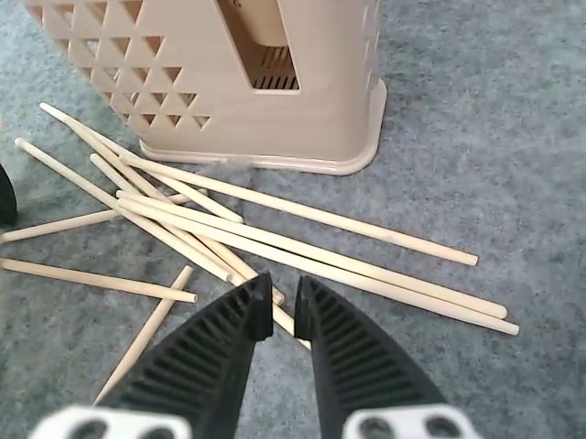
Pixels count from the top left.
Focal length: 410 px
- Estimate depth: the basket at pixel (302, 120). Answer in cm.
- around 18.9 cm
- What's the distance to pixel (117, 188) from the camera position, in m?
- around 0.239 m
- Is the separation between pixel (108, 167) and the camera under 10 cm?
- no
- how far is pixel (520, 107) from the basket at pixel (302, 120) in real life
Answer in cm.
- around 11.5 cm
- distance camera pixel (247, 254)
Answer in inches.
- around 7.9 in
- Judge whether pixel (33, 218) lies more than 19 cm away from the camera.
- yes
